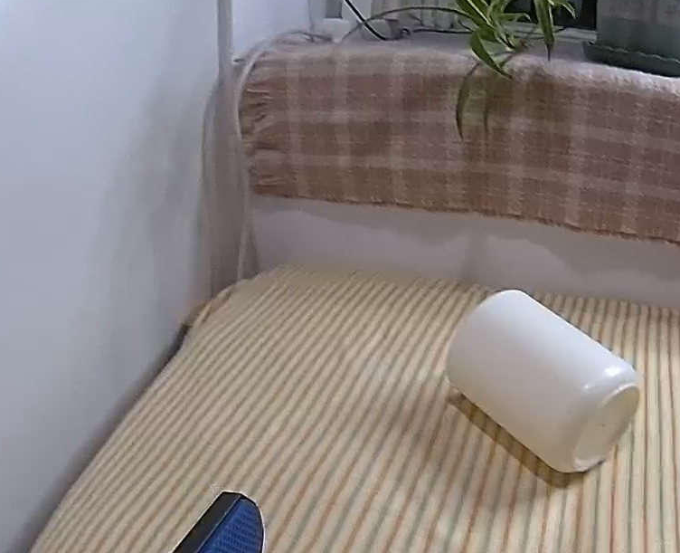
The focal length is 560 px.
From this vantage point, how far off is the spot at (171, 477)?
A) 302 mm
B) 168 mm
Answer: A) 302 mm
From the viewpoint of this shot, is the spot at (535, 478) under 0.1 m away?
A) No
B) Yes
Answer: A) No
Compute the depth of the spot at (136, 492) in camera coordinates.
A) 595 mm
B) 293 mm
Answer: B) 293 mm
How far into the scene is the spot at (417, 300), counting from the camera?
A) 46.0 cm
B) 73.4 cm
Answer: A) 46.0 cm
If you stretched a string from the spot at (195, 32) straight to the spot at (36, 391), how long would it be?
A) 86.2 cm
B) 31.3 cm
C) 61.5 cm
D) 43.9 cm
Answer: B) 31.3 cm
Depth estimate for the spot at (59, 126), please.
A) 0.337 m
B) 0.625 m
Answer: A) 0.337 m
